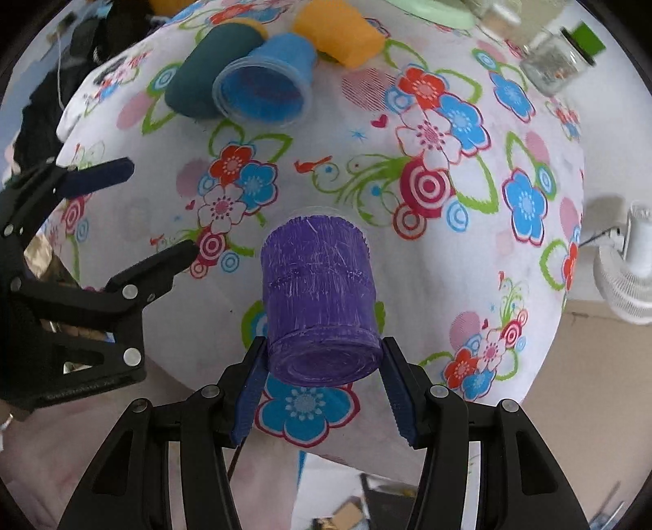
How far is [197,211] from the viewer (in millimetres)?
186

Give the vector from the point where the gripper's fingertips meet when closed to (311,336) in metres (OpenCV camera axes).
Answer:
(-0.006, -0.015, -0.036)

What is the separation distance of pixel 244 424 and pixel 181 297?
15.3 centimetres

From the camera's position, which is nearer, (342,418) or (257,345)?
(257,345)

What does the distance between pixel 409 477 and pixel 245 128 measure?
38.5 centimetres

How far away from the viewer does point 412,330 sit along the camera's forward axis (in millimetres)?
193

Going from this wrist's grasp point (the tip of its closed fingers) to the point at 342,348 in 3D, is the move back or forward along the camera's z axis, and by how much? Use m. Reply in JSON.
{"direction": "back", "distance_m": 0.031}

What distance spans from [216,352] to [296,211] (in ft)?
0.434

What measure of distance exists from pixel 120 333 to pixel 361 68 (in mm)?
289

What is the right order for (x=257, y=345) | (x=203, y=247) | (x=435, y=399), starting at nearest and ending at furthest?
(x=435, y=399)
(x=257, y=345)
(x=203, y=247)

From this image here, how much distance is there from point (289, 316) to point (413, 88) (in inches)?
9.90

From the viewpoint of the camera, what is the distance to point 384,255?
7.54 inches

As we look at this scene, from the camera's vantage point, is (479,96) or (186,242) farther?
(479,96)

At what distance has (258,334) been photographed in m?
0.189

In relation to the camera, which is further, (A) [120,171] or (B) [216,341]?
(B) [216,341]

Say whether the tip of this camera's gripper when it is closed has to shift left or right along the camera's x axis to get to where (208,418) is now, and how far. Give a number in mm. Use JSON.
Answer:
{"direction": "left", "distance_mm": 36}

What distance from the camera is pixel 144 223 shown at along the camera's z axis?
18.5 cm

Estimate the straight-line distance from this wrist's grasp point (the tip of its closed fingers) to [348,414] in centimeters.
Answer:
10.4

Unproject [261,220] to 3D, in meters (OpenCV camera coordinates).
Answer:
(-0.049, -0.046, 0.188)

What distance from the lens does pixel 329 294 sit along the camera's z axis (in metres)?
0.104

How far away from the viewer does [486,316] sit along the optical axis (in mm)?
196

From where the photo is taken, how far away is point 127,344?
73 millimetres

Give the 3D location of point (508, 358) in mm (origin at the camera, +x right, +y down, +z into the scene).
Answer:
(190, 82, 198)

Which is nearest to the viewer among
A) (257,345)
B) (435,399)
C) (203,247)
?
(435,399)

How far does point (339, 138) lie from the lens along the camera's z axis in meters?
0.189

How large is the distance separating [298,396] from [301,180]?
0.175 metres

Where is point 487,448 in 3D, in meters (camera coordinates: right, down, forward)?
(0.054, 0.056, 0.055)
